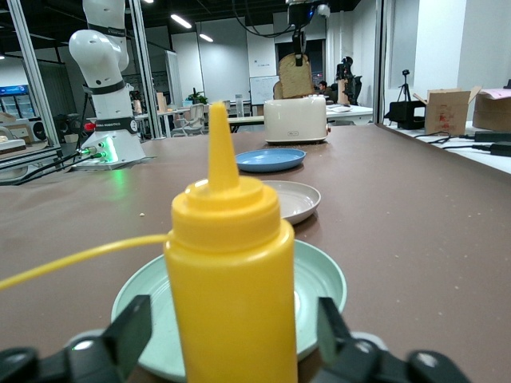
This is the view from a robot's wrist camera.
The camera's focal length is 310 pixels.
> Would the gripper have to move left or right to meet the mint-green plate at (318, 275)?
Right, I think.
> would 0.2 m of forward travel leave the gripper short of the mint-green plate at (318, 275)
Reply YES or NO.
NO
> tell me up or down in the wrist image to point at the yellow squeeze bottle at (229, 245)
Up, in the camera frame.
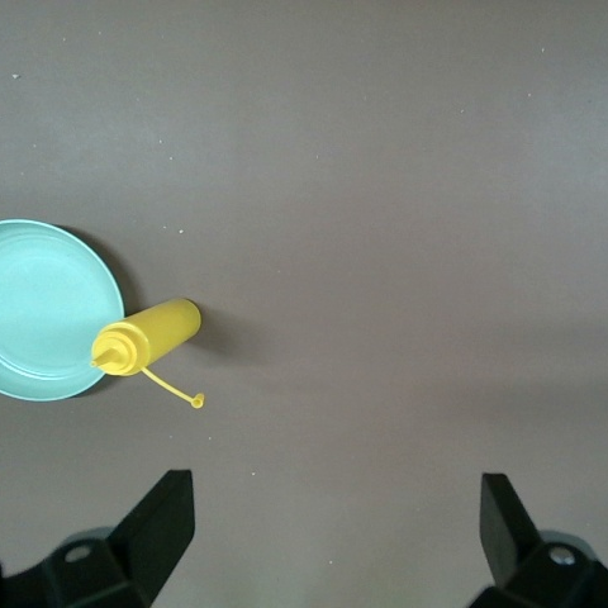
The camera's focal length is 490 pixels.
> Would the gripper have to move left or right to meet the yellow mustard bottle at (133, 342)?
Left, I think.
> would 0.5 m of forward travel leave the gripper short of the yellow mustard bottle at (133, 342)
Reply YES or NO.
NO
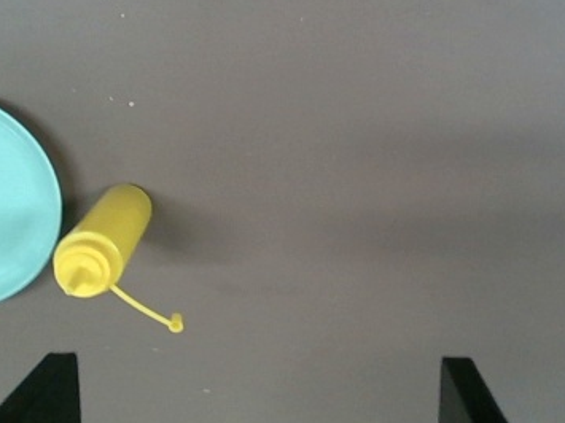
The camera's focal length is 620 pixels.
> Would the gripper have to move left or right to meet the yellow mustard bottle at (91, 255)?
Left, I think.
> would 0.2 m of forward travel leave the gripper short of the yellow mustard bottle at (91, 255)
Reply YES or NO.
YES
